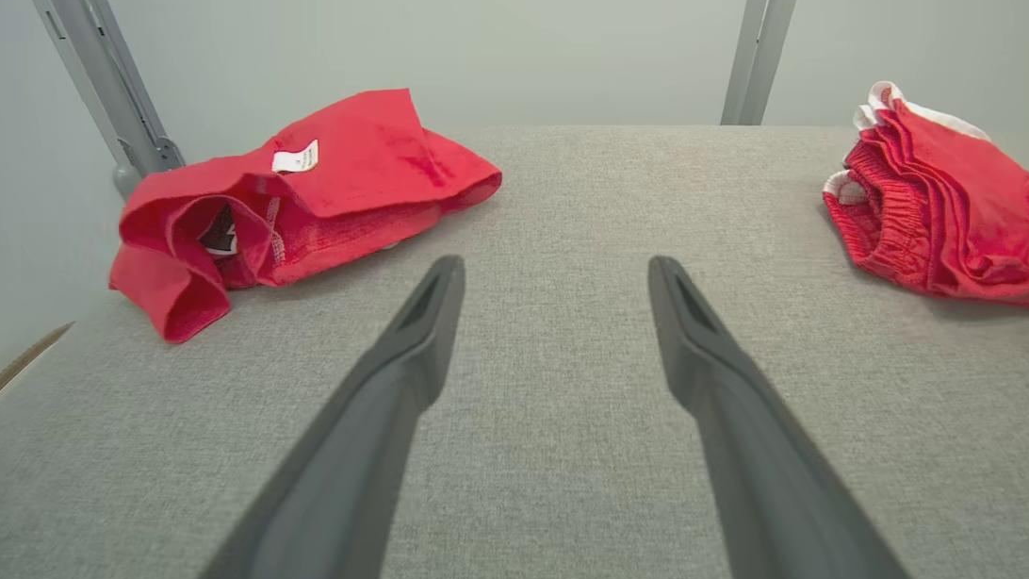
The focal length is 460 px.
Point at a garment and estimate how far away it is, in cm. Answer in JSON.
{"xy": [233, 223], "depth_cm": 26.2}
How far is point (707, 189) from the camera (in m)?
0.351
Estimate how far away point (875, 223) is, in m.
0.286
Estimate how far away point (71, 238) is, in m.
0.574
